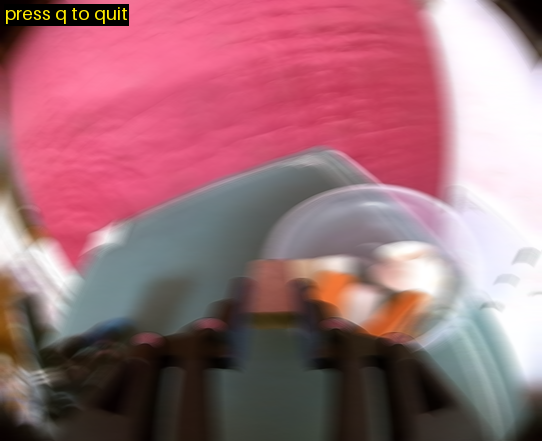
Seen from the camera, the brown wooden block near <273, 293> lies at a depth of 4.4 inches.
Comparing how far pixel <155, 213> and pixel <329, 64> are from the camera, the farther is pixel <155, 213>.
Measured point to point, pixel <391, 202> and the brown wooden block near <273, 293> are 9.1 inches apart.
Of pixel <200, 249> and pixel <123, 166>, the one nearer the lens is pixel <200, 249>.
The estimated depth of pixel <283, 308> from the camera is 4.0 inches.
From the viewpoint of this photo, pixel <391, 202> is 10.1 inches away.
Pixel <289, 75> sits 15.7 inches from the camera.
